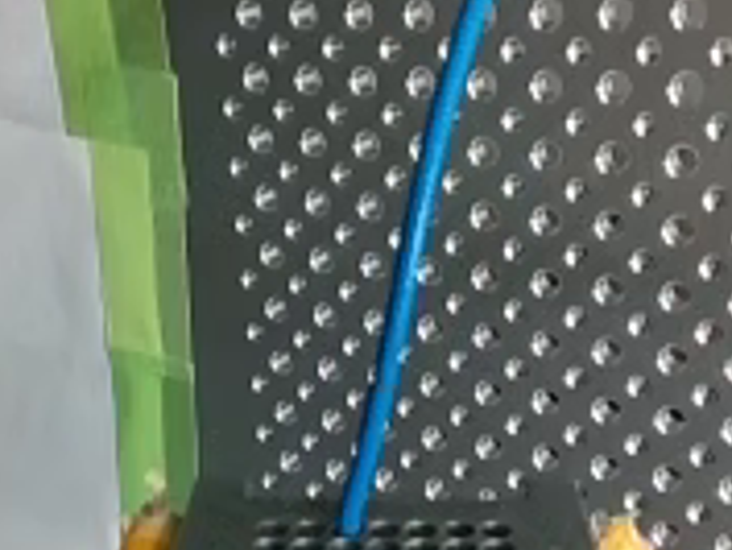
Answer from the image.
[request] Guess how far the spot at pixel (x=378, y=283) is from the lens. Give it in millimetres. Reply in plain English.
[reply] From where the picture was taken, the spot at pixel (x=378, y=283) is about 414 millimetres away.
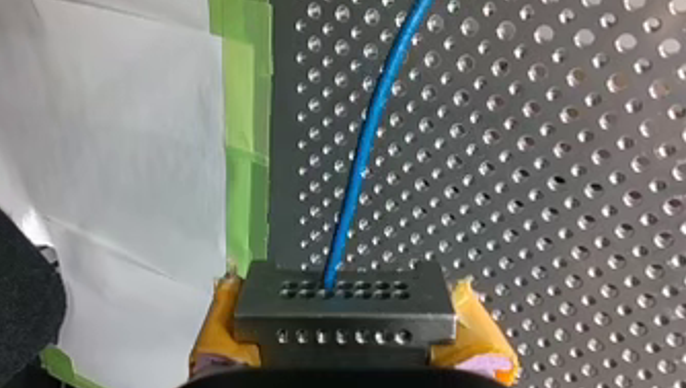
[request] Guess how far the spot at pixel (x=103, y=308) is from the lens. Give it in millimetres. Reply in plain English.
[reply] From where the picture was taken, the spot at pixel (x=103, y=308) is about 672 millimetres away.
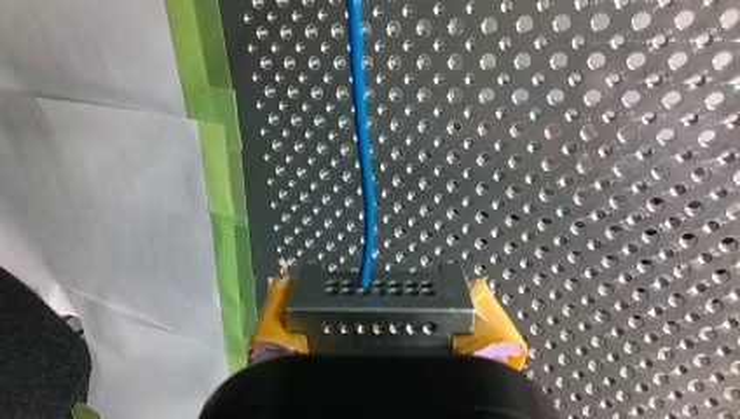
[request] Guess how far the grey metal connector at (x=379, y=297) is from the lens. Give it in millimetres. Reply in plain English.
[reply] From where the picture was taken, the grey metal connector at (x=379, y=297) is about 117 millimetres away.
